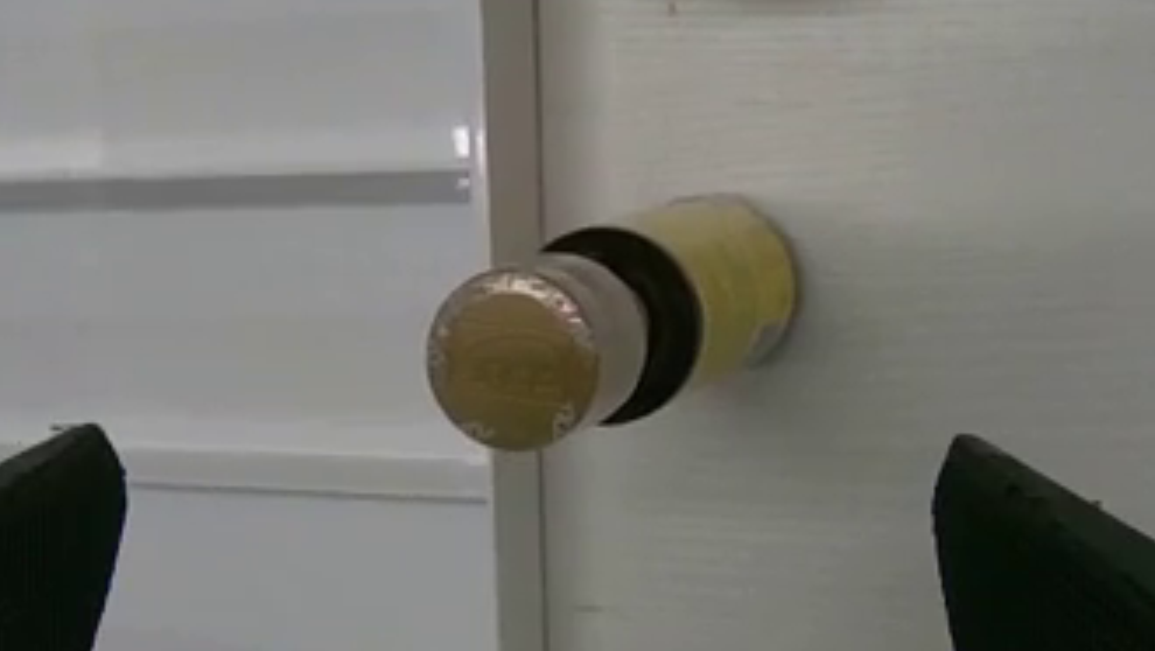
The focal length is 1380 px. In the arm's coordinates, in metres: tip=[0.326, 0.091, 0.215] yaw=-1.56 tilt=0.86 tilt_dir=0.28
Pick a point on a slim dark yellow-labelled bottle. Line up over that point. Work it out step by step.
Slim dark yellow-labelled bottle: at (670, 299)
Where the gripper would land: (756, 345)
Offset right in the image ≈ -0.007 m
Offset up in the image ≈ 0.012 m
Image right, in the arm's axes = (cos(yaw), sin(yaw)) = (cos(-1.56), sin(-1.56)) = (0.011, -1.000)
Image up, in the arm's axes = (-sin(yaw), cos(yaw)) = (1.000, 0.011)
Move = offset right × image right + offset up × image up = -0.007 × (0.011, -1.000) + 0.012 × (1.000, 0.011) = (0.012, 0.007) m
Goal = tip + move = (0.326, 0.091) + (0.012, 0.007) = (0.338, 0.098) m
Length of the move = √(0.012² + 0.007²) = 0.014 m
Already lined up (within 0.02 m)? 0.014 < 0.02, so yes
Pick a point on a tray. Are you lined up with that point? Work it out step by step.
Tray: at (1, 148)
Where the gripper would land: (756, 345)
Offset right in the image ≈ -0.233 m
Offset up in the image ≈ 0.046 m
Image right, in the arm's axes = (cos(yaw), sin(yaw)) = (cos(-1.56), sin(-1.56)) = (0.011, -1.000)
Image up, in the arm's axes = (-sin(yaw), cos(yaw)) = (1.000, 0.011)
Move = offset right × image right + offset up × image up = -0.233 × (0.011, -1.000) + 0.046 × (1.000, 0.011) = (0.043, 0.234) m
Goal = tip + move = (0.326, 0.091) + (0.043, 0.234) = (0.369, 0.325) m
Length of the move = √(0.043² + 0.234²) = 0.238 m
Lined up (within 0.02 m)? 0.238 ≥ 0.02, so no
